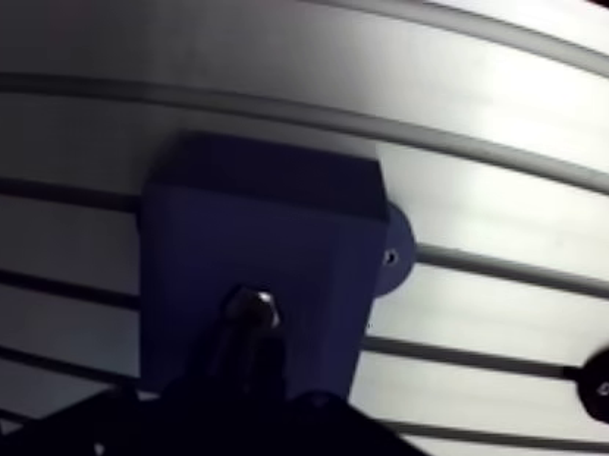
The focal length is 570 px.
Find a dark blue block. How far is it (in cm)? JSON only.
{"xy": [264, 211], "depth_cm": 16.1}
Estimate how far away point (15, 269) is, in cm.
24.7
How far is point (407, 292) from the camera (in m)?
0.25
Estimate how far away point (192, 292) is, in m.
0.17
